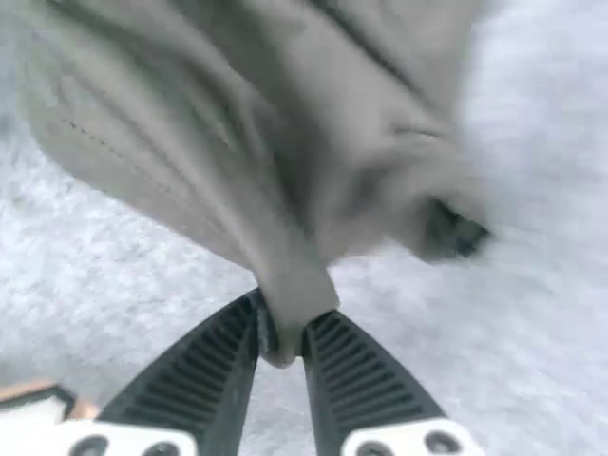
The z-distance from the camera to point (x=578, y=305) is 27.4 centimetres.
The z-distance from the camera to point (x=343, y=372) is 9.6 centimetres.
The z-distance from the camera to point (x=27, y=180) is 21.6 centimetres.
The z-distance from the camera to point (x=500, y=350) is 28.1 centimetres.
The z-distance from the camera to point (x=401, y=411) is 8.4 centimetres.
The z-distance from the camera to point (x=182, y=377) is 9.1 centimetres.
